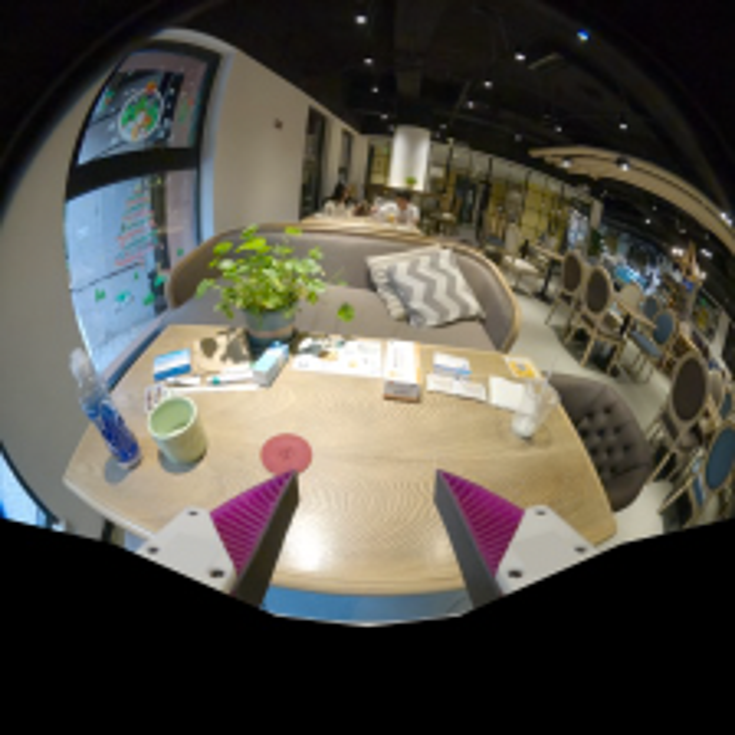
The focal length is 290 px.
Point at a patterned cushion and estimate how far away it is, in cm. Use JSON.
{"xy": [428, 283], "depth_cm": 136.9}
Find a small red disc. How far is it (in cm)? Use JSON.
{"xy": [287, 451], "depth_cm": 47.0}
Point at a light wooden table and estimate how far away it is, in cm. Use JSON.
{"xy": [378, 444], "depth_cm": 50.7}
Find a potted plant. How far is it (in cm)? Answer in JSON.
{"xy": [264, 287], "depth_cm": 58.7}
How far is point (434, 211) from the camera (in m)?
4.972
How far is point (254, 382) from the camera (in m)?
0.600
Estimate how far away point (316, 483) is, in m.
0.428
